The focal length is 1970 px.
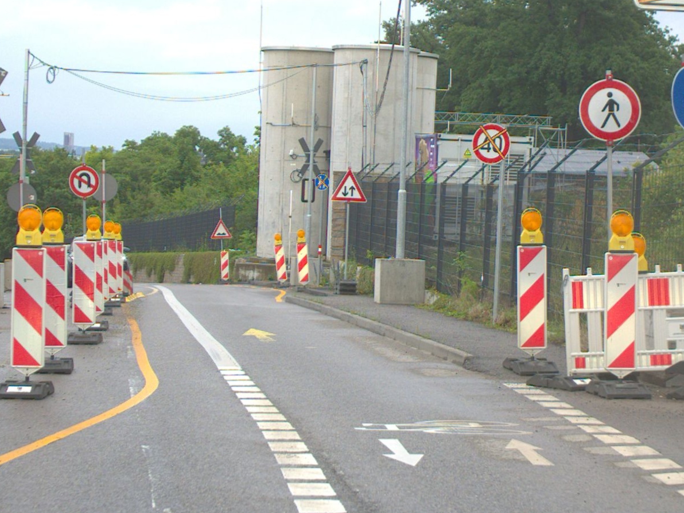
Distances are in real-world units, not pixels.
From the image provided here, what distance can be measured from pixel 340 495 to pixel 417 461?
4.96 ft

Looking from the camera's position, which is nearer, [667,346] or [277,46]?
[667,346]

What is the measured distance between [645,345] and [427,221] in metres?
23.2

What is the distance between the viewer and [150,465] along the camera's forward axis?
39.9 feet

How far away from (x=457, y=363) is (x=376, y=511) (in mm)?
9887

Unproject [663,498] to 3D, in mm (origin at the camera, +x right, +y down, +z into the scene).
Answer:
(1782, 1335, 10950)

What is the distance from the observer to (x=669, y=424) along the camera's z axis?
14884 mm

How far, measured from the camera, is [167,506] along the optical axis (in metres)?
10.5

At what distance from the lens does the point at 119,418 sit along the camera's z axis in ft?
48.8

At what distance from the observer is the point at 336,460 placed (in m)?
12.6

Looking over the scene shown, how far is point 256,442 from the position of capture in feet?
43.5

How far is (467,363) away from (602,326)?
1.64 meters

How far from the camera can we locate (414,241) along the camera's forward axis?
1477 inches

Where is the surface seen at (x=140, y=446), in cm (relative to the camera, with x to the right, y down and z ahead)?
(-137, 128, 1331)

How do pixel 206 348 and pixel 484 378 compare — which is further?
pixel 206 348

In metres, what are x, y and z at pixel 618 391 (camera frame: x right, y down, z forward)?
(2.48, 1.20, 17.68)

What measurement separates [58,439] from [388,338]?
12.3m

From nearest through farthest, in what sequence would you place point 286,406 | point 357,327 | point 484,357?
1. point 286,406
2. point 484,357
3. point 357,327

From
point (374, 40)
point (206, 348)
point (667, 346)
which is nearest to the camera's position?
point (667, 346)

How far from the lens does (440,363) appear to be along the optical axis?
2078 cm

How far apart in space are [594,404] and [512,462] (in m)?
4.33

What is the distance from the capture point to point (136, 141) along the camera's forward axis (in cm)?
3711

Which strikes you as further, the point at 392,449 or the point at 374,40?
the point at 374,40
